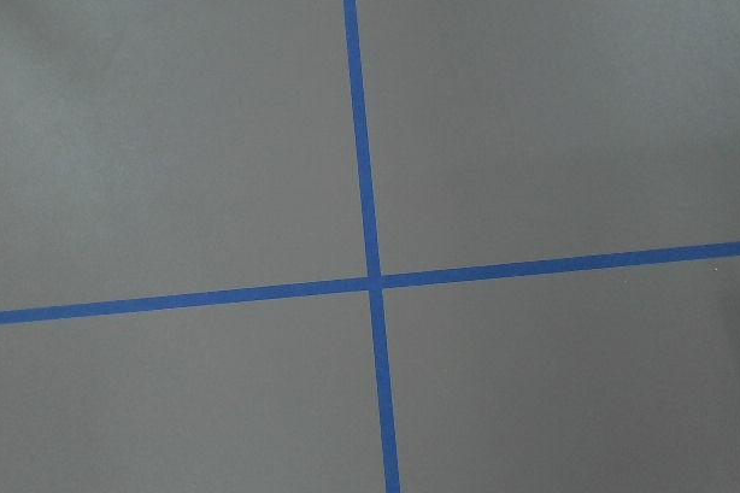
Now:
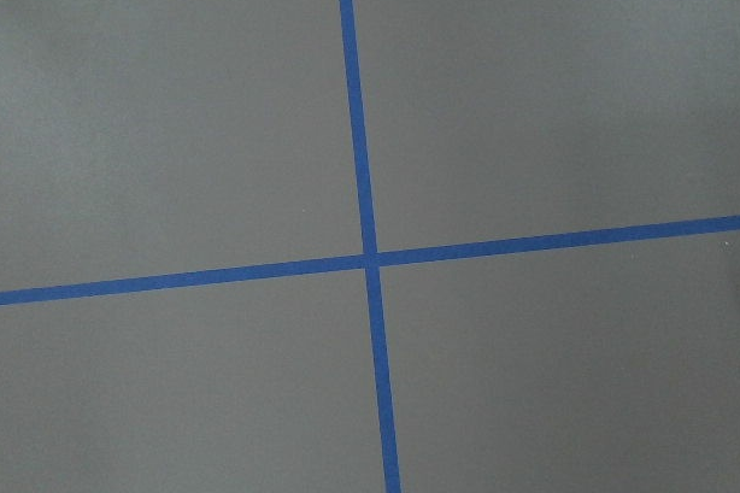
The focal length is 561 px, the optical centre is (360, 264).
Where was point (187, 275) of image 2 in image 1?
[198, 295]
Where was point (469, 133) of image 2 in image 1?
[469, 161]
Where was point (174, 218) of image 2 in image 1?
[186, 241]
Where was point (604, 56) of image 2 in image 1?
[598, 88]
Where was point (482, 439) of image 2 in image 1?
[481, 456]
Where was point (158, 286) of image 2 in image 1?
[171, 306]
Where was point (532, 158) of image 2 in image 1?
[529, 186]
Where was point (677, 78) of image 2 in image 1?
[669, 111]
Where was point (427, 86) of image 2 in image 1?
[429, 116]
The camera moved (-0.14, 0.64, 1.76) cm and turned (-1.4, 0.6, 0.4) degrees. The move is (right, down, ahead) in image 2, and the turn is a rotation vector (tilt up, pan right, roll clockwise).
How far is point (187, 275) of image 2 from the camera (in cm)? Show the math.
Match in image 1: (198, 295)
Lens distortion: small
Without the rotation = (198, 295) rotated by (1.4, -0.6, -0.4) degrees = (192, 282)
Shift in y = 282 - 275 = 7 px, too small to triangulate
Estimated depth ~ 40.5 cm
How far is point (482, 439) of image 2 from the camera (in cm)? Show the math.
Match in image 1: (481, 456)
Lens distortion: small
Without the rotation = (481, 456) rotated by (1.4, -0.6, -0.4) degrees = (475, 440)
Shift in x = 475 - 482 = -7 px, too small to triangulate
Estimated depth ~ 37.9 cm
